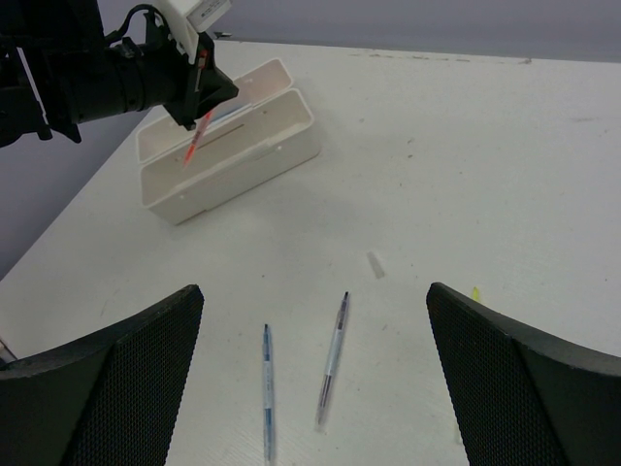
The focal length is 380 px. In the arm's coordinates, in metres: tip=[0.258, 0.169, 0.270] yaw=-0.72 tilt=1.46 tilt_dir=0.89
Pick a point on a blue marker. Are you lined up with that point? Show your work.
Blue marker: at (268, 379)
Spot straight below the gripper: (408, 402)
Error right in the picture: about -0.143 m
Error up in the picture: about 0.031 m
Picture right, in the arm's axes = (cos(yaw), sin(yaw)) = (cos(-0.72), sin(-0.72)) = (0.752, -0.659)
Picture up, in the arm's axes = (-sin(yaw), cos(yaw)) = (0.659, 0.752)
Move = error right * picture right + error up * picture up = -0.143 * (0.752, -0.659) + 0.031 * (0.659, 0.752) = (-0.087, 0.118) m
Target = tip + move = (0.258, 0.169) + (-0.087, 0.118) = (0.171, 0.287) m
Distance to move = sqrt((-0.087)^2 + 0.118^2) = 0.147 m
Lined up (within 0.02 m)? 0.147 >= 0.02, so no
